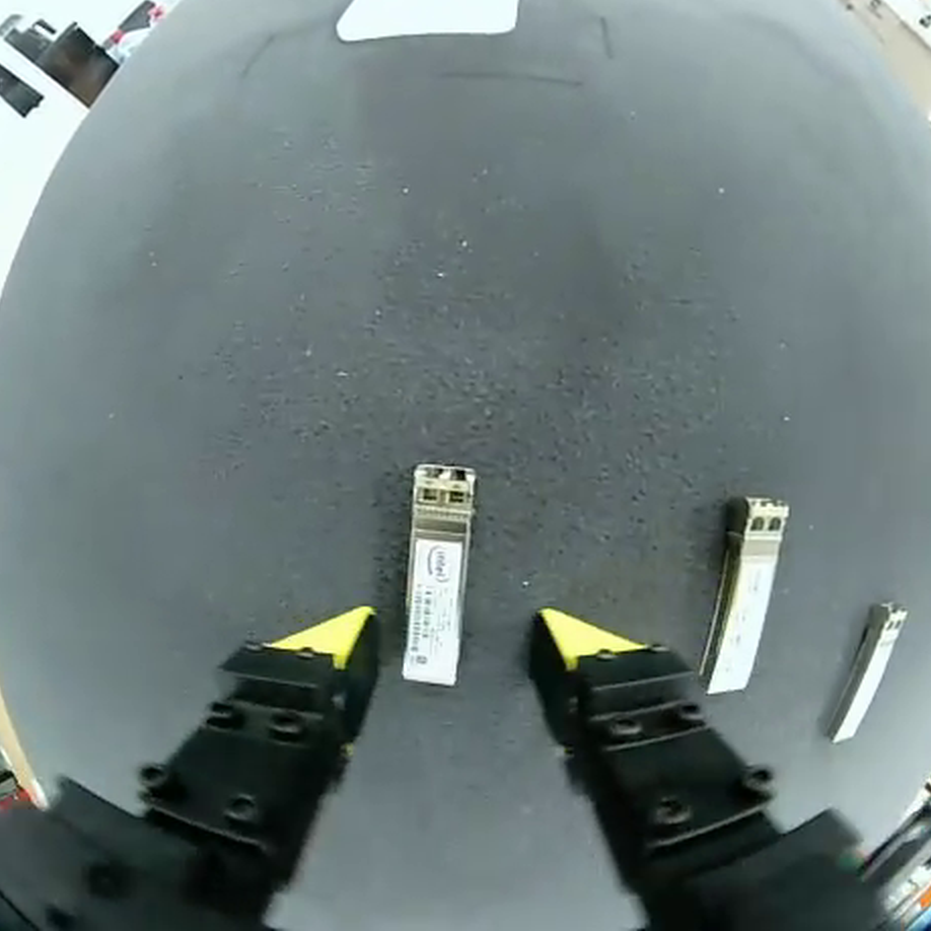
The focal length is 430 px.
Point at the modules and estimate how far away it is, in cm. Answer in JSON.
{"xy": [435, 603], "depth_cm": 10.1}
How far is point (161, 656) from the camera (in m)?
0.113
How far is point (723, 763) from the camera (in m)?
0.045
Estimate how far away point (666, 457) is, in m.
0.101
